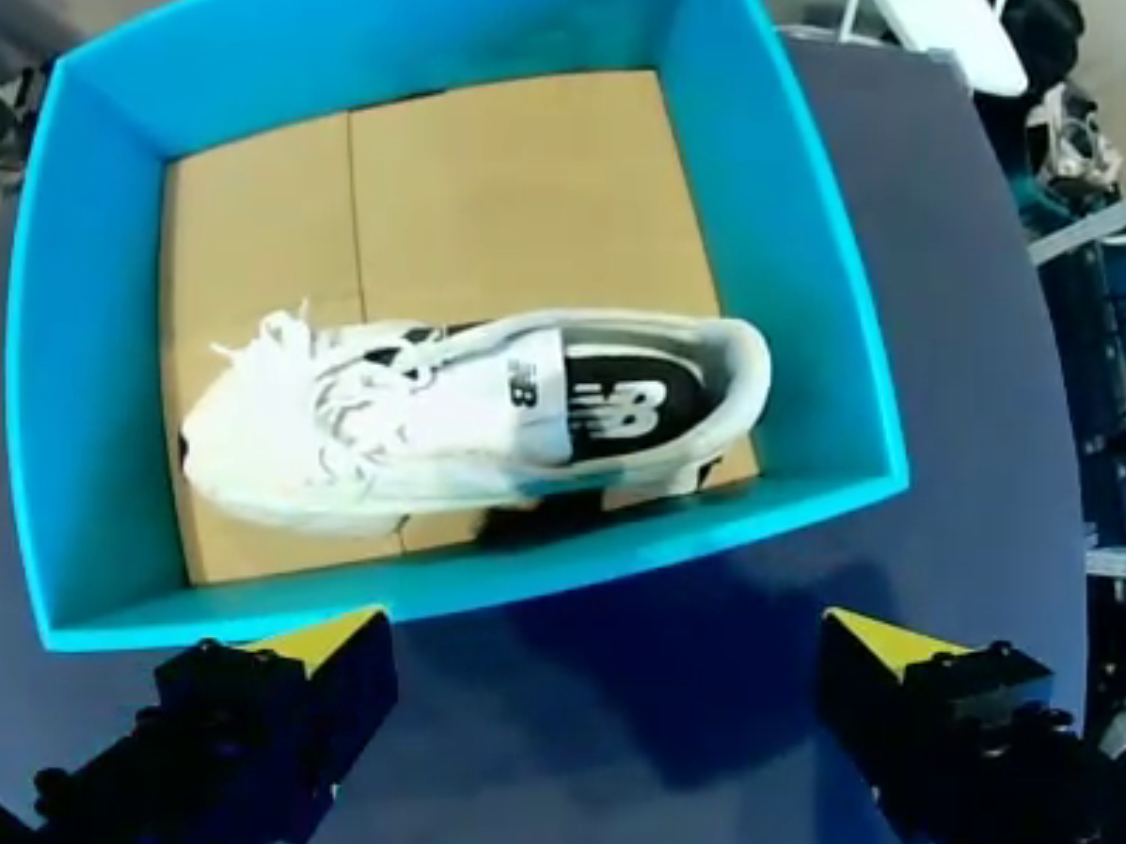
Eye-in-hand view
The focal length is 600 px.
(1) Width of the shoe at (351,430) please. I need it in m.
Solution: I'd estimate 0.077 m.
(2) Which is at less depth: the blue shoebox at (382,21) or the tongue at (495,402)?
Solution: The nearer one is the tongue.
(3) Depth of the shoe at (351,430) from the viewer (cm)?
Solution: It's roughly 23.3 cm from the lens.
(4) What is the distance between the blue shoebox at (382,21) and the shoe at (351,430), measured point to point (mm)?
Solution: That's roughly 225 mm.
